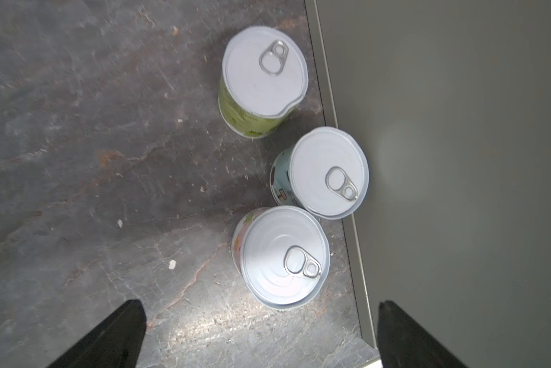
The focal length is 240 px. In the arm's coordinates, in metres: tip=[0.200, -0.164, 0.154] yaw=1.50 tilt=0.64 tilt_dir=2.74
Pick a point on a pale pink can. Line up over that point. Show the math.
Pale pink can: pixel (284, 257)
Going straight down, the gripper lands at: (220, 255)
Error right in the image ≈ 0.045 m
Error up in the image ≈ 0.005 m
Image right, in the arm's axes = (cos(yaw), sin(yaw)) = (cos(1.50), sin(1.50)) = (0.071, 0.997)
Image up, in the arm's axes = (-sin(yaw), cos(yaw)) = (-0.997, 0.071)
Move = error right × image right + error up × image up = 0.045 × (0.071, 0.997) + 0.005 × (-0.997, 0.071) = (-0.002, 0.045) m
New position = tip + move = (0.200, -0.164) + (-0.002, 0.045) = (0.198, -0.119) m
Length of the move = √((-0.002)² + 0.045²) = 0.045 m
Lined up already (within 0.02 m)? 0.045 ≥ 0.02, so no
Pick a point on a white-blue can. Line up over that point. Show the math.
White-blue can: pixel (328, 172)
Going straight down, the gripper lands at: (220, 255)
Error right in the image ≈ 0.086 m
Error up in the image ≈ 0.070 m
Image right, in the arm's axes = (cos(yaw), sin(yaw)) = (cos(1.50), sin(1.50)) = (0.071, 0.997)
Image up, in the arm's axes = (-sin(yaw), cos(yaw)) = (-0.997, 0.071)
Move = error right × image right + error up × image up = 0.086 × (0.071, 0.997) + 0.070 × (-0.997, 0.071) = (-0.064, 0.091) m
New position = tip + move = (0.200, -0.164) + (-0.064, 0.091) = (0.136, -0.073) m
Length of the move = √((-0.064)² + 0.091²) = 0.111 m
Lined up already (within 0.02 m)? 0.111 ≥ 0.02, so no
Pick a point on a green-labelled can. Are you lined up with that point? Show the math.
Green-labelled can: pixel (263, 79)
Going straight down, the gripper lands at: (220, 255)
Error right in the image ≈ 0.028 m
Error up in the image ≈ 0.143 m
Image right, in the arm's axes = (cos(yaw), sin(yaw)) = (cos(1.50), sin(1.50)) = (0.071, 0.997)
Image up, in the arm's axes = (-sin(yaw), cos(yaw)) = (-0.997, 0.071)
Move = error right × image right + error up × image up = 0.028 × (0.071, 0.997) + 0.143 × (-0.997, 0.071) = (-0.141, 0.038) m
New position = tip + move = (0.200, -0.164) + (-0.141, 0.038) = (0.059, -0.126) m
Length of the move = √((-0.141)² + 0.038²) = 0.146 m
Lined up (within 0.02 m)? 0.146 ≥ 0.02, so no
